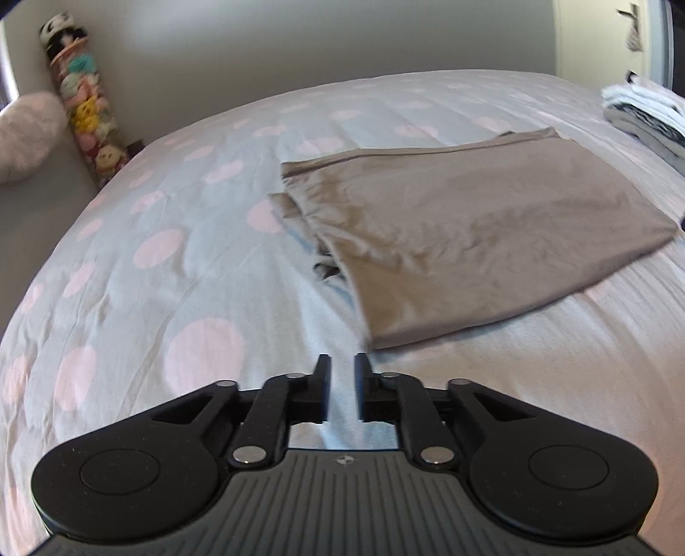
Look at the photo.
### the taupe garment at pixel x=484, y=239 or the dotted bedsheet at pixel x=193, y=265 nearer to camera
the taupe garment

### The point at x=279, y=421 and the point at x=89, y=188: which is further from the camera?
the point at x=89, y=188

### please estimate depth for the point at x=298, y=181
~33.7 centimeters

